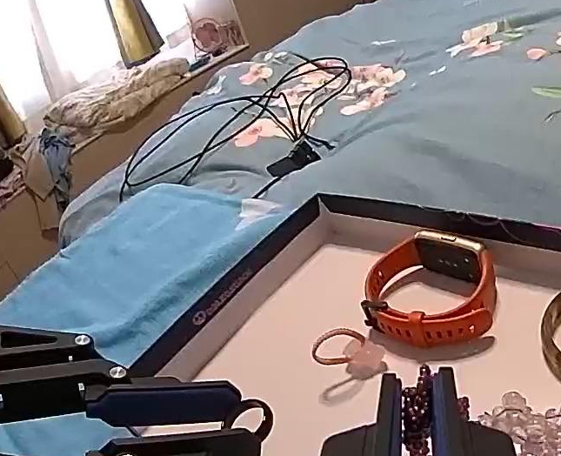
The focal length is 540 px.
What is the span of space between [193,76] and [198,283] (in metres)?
2.154

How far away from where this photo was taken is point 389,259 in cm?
28.0

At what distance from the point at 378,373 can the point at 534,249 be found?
0.098 meters

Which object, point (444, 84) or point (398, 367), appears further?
point (444, 84)

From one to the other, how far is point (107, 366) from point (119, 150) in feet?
6.940

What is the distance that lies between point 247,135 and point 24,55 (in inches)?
74.33

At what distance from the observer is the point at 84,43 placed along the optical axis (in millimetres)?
2390

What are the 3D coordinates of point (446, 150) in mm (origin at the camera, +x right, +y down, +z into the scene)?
(159, -77, 498)

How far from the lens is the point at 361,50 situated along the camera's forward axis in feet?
3.493

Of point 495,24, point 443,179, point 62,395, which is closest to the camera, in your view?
point 62,395

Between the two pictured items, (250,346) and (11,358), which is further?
(250,346)

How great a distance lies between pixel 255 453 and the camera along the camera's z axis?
179 millimetres

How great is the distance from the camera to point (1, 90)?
209.6 cm

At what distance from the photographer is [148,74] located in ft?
7.424

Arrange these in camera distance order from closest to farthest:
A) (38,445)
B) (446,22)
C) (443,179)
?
(38,445)
(443,179)
(446,22)

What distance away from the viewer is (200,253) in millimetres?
400

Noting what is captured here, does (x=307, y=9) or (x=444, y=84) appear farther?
(x=307, y=9)

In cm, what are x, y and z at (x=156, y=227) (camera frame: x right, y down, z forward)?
(-11.2, -0.1, 47.5)

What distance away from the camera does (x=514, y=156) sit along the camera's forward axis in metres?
0.445

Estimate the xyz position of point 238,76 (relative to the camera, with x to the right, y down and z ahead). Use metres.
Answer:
(-0.102, -0.333, 1.153)

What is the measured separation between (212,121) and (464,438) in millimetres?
917

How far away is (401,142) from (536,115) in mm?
142

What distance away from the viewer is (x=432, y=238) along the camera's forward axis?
267mm
